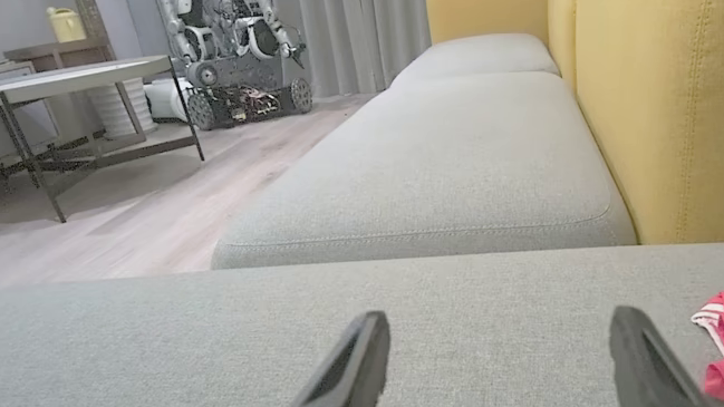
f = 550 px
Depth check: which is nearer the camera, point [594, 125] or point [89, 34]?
Point [594, 125], it seems.
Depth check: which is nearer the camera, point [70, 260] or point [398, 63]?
Point [70, 260], it seems.
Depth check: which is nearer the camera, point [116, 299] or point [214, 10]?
Point [116, 299], it seems.
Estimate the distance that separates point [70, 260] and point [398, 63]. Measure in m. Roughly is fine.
My estimate is 2.6 m.
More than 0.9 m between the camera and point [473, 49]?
yep
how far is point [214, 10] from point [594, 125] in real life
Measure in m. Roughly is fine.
Just about 3.2 m.
